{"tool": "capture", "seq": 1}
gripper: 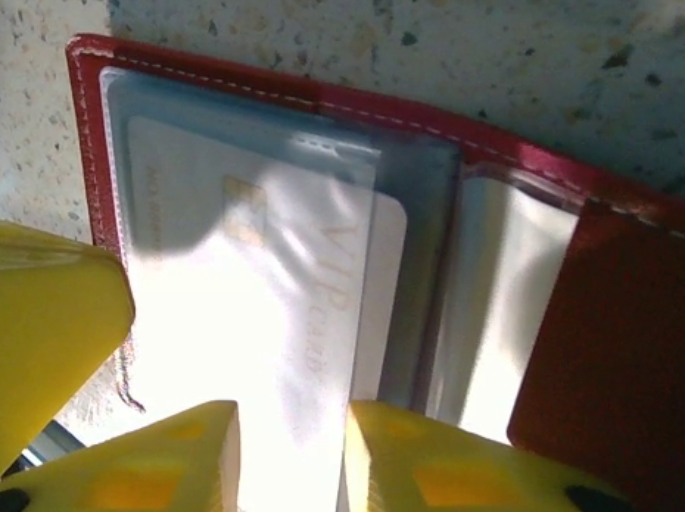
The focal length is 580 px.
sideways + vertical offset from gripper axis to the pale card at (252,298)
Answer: left 0.7 centimetres; up 1.4 centimetres
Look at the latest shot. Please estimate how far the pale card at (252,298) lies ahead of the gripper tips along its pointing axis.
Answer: 1.7 centimetres
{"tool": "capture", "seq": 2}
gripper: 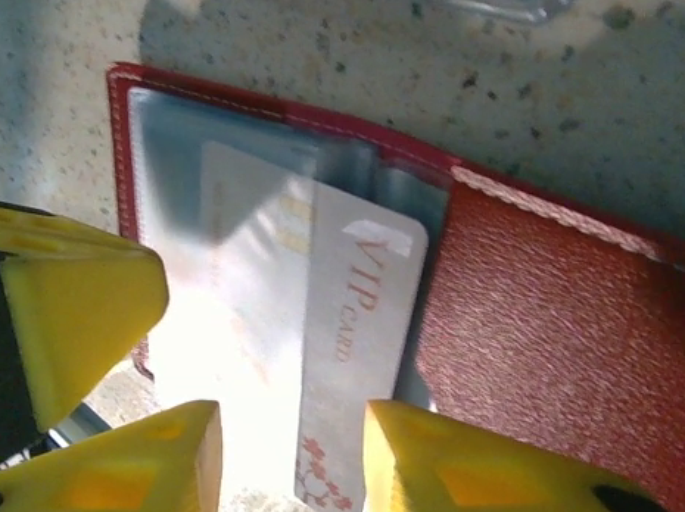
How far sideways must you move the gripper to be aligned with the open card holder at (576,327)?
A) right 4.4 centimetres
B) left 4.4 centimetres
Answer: A
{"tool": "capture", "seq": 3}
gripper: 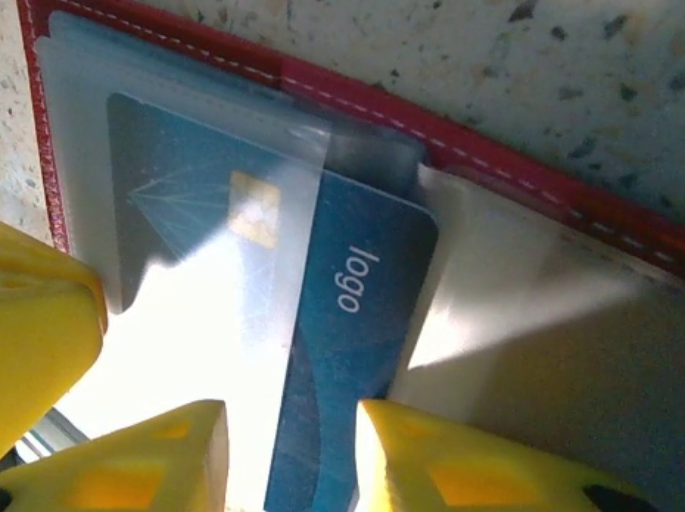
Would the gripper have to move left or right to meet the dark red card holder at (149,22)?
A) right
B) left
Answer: B
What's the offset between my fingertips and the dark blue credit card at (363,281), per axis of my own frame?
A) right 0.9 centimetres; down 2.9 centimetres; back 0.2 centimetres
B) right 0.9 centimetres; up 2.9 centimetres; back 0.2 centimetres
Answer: B
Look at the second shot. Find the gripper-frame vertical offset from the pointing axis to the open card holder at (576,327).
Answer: up 1.7 centimetres
